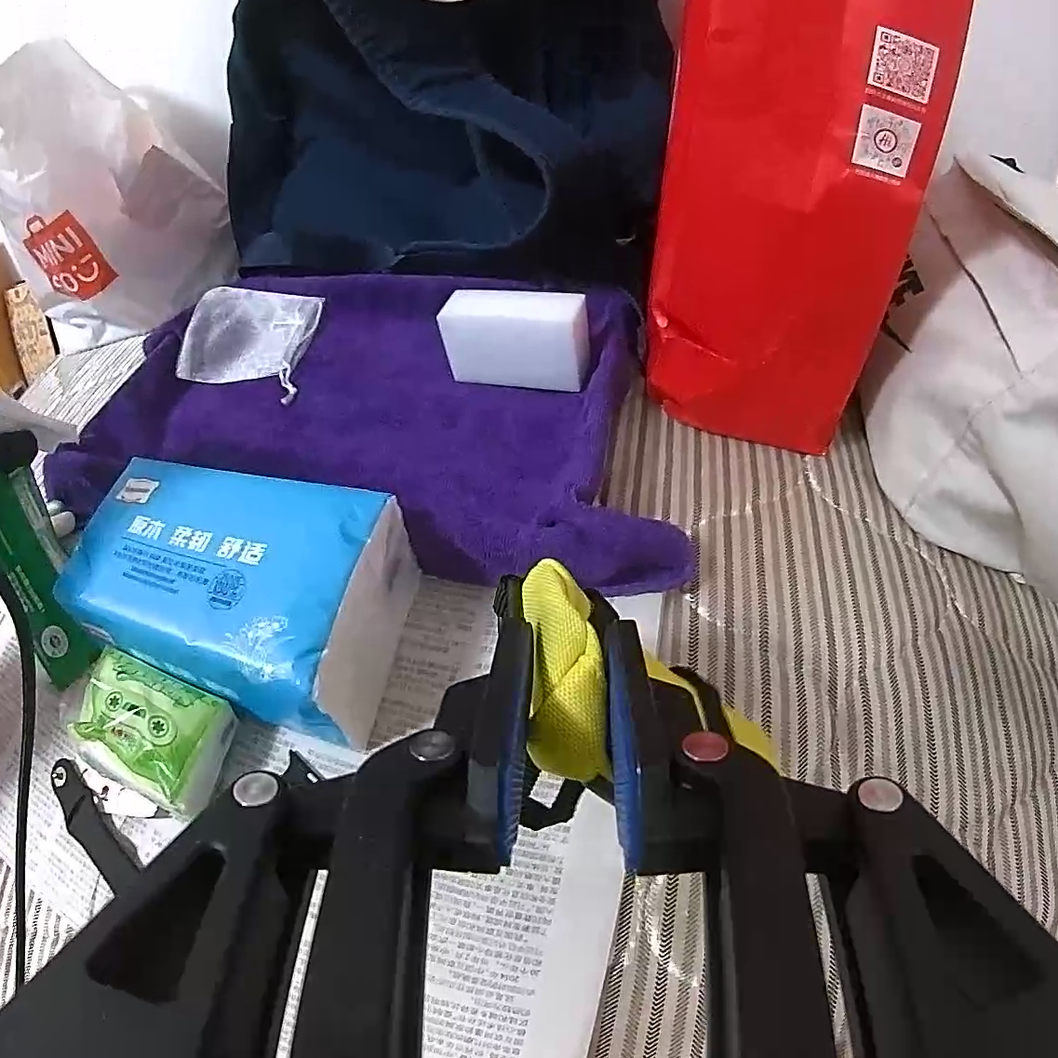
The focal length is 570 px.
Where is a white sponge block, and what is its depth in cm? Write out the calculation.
Position in the image: (502, 338)
Opposite edges: (511, 386), (515, 290)
Size in the image = √((515 − 511)² + (386 − 290)²) = 96 px
Physical size ≈ 5.7 cm
Depth = focal length × physical size / size in the image = 570 × 5.7 / 96 = 33.8 cm
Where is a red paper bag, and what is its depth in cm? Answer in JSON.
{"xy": [823, 40], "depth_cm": 15.8}
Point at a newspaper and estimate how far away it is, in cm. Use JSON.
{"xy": [517, 943], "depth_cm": 15.1}
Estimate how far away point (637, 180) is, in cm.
35.1
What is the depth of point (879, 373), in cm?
29.3
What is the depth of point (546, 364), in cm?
31.9
